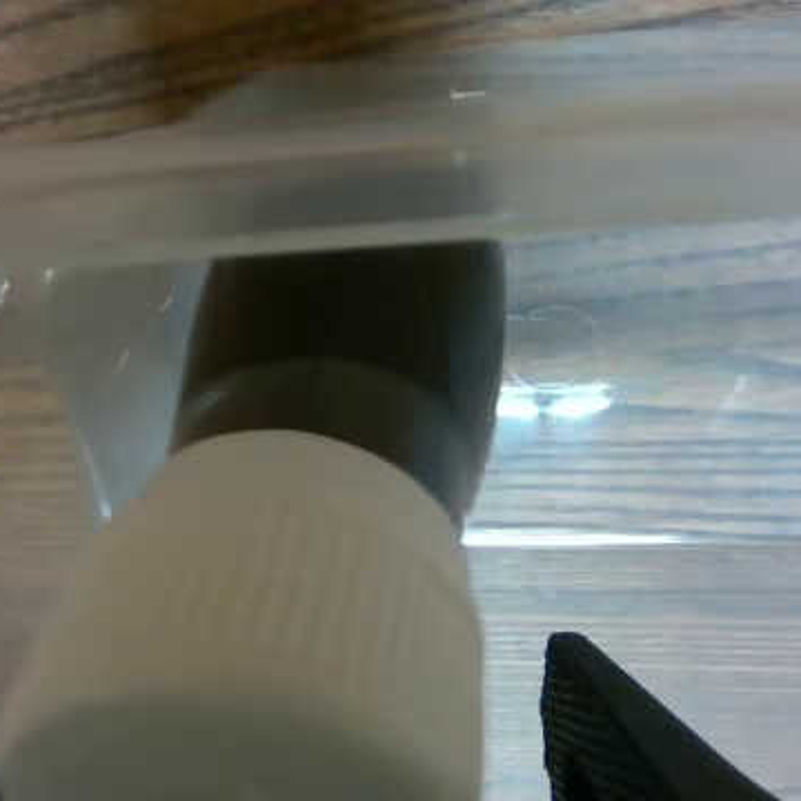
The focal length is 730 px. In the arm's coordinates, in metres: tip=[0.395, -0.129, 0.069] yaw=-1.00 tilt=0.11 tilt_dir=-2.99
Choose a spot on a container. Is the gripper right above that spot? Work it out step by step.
Container: pixel (782, 199)
Spot straight below the gripper: (393, 380)
Error right in the picture ≈ 0.070 m
Error up in the picture ≈ 0.042 m
Picture right, in the arm's axes = (cos(yaw), sin(yaw)) = (cos(-1.00), sin(-1.00)) = (0.540, -0.841)
Picture up, in the arm's axes = (-sin(yaw), cos(yaw)) = (0.841, 0.540)
Move = error right × picture right + error up × picture up = 0.070 × (0.540, -0.841) + 0.042 × (0.841, 0.540) = (0.073, -0.036) m
Goal = tip + move = (0.395, -0.129) + (0.073, -0.036) = (0.468, -0.165) m
Distance to move = √(0.073² + (-0.036)²) = 0.081 m
Lined up (within 0.02 m)? 0.081 ≥ 0.02, so no
